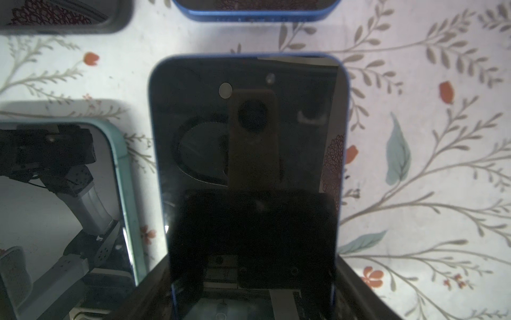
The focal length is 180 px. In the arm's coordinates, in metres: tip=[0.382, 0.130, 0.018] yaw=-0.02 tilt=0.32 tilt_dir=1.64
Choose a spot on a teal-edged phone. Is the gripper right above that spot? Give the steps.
Teal-edged phone: pixel (119, 176)
Spot straight below the gripper: (251, 252)
Offset right in the image ≈ -0.059 m
Offset up in the image ≈ 0.044 m
Image right, in the arm's axes = (cos(yaw), sin(yaw)) = (cos(-0.02), sin(-0.02)) = (1.000, -0.020)
Image up, in the arm's axes = (-sin(yaw), cos(yaw)) = (0.020, 1.000)
Move = offset right × image right + offset up × image up = -0.059 × (1.000, -0.020) + 0.044 × (0.020, 1.000) = (-0.058, 0.045) m
Target = tip + move = (0.382, 0.130) + (-0.058, 0.045) = (0.324, 0.175) m
Distance to move = √((-0.058)² + 0.045²) = 0.073 m
Lined up (within 0.02 m)? 0.073 ≥ 0.02, so no
